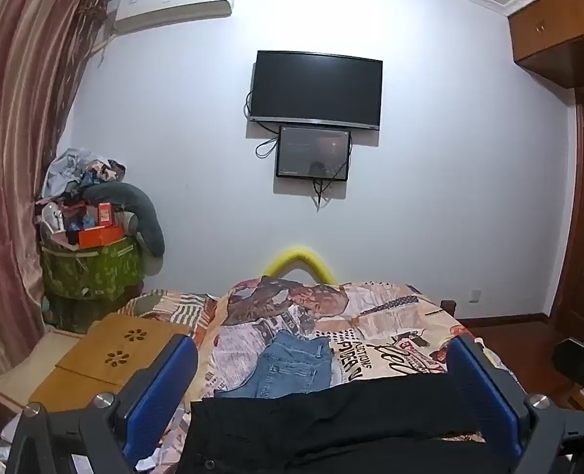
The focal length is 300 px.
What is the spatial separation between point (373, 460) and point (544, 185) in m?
2.360

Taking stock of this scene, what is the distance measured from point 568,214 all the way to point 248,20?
2.773 meters

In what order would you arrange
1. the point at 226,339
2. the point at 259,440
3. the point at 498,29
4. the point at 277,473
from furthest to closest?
1. the point at 498,29
2. the point at 226,339
3. the point at 259,440
4. the point at 277,473

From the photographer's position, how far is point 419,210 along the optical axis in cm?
173.6

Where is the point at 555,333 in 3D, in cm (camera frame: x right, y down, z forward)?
(209.8, 75.5, 162.2)

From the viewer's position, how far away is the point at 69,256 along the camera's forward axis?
1307 mm

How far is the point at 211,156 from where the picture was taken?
168.9 cm

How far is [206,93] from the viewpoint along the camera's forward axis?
5.302 ft

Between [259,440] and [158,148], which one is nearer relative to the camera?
[259,440]

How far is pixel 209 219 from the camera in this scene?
176.0 centimetres

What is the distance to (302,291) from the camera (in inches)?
40.68

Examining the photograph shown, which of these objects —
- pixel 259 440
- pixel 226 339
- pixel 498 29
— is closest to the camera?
pixel 259 440

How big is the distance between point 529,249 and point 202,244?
2353mm

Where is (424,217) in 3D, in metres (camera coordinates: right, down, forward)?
(0.819, -0.128, 1.745)

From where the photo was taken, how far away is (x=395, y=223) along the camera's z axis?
1.755 meters

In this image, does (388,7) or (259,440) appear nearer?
(259,440)

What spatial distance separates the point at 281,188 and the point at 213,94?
0.715 m

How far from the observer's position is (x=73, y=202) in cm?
149.3

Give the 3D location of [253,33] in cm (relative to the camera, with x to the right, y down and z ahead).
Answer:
(-26.8, -125.2, 153.3)

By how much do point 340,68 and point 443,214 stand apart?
1.103 meters

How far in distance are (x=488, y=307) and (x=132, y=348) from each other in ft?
7.433

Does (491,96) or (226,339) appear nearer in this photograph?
(226,339)

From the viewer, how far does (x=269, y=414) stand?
0.505 m
